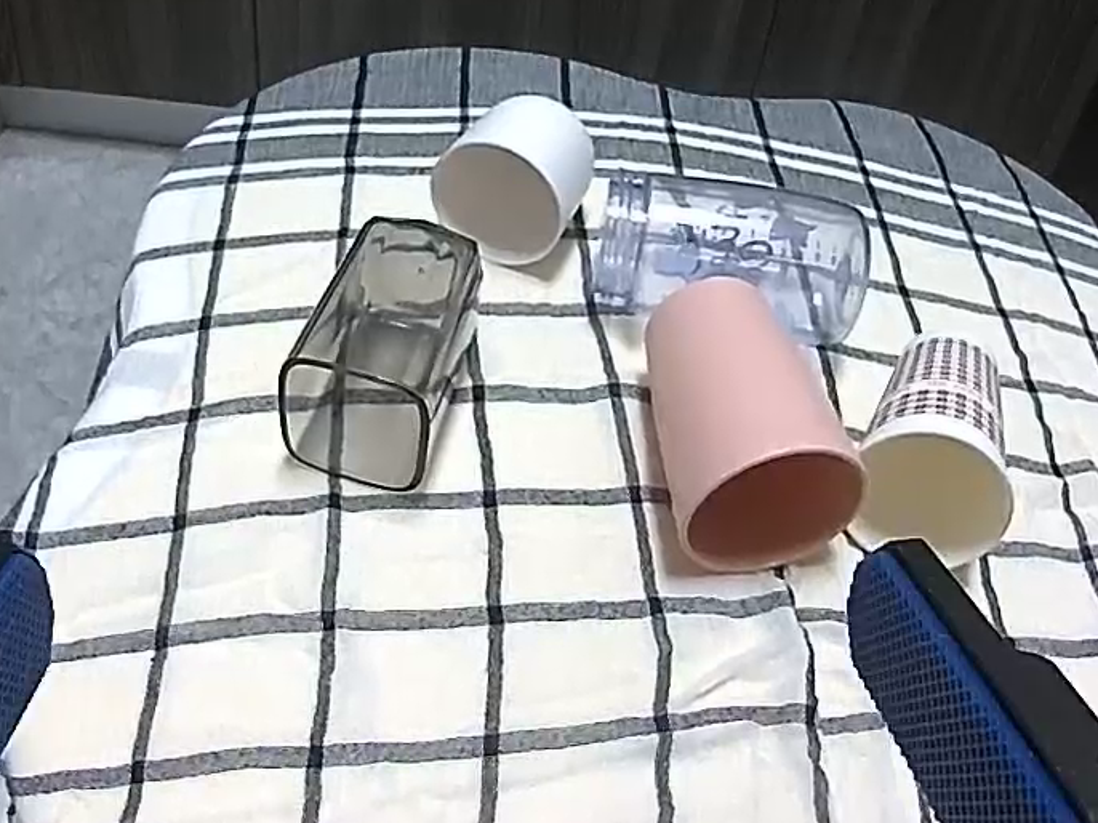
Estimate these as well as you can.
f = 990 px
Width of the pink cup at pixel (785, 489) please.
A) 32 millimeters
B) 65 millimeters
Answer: B
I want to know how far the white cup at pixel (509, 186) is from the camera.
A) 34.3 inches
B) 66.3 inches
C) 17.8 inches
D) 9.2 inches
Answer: C
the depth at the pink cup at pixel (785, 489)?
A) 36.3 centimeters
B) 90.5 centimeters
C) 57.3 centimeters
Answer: A
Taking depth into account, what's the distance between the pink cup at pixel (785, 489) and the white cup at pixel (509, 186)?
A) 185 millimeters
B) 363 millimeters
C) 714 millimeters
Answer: A
